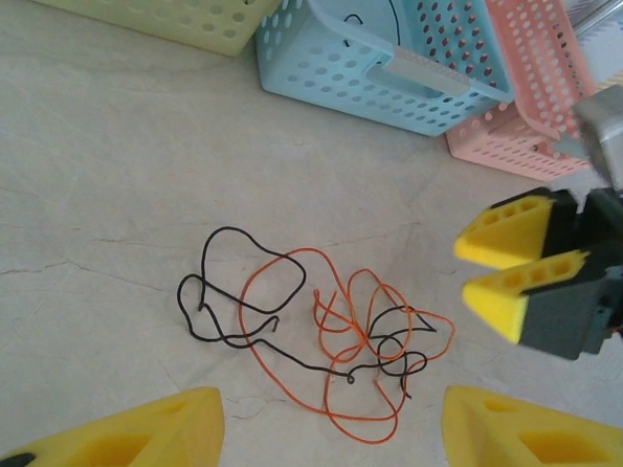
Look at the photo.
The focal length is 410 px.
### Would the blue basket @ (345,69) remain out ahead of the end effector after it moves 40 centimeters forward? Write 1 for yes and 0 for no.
0

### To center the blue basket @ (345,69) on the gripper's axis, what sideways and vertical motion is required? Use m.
Right: 0.011 meters, up: 0.062 meters.

